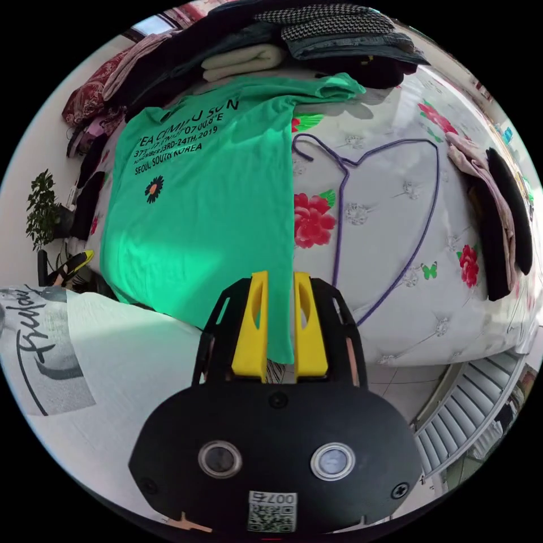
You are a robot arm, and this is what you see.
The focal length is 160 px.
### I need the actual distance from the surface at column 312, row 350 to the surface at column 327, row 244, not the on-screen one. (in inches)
About 6.0 in apart.

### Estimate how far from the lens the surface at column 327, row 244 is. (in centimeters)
Around 18.9 cm.

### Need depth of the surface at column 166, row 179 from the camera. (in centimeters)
Somewhere near 24.0 cm.

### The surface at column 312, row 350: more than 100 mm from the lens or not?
no

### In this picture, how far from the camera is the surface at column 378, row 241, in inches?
That's 6.9 in.

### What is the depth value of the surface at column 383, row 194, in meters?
I'd say 0.170 m.

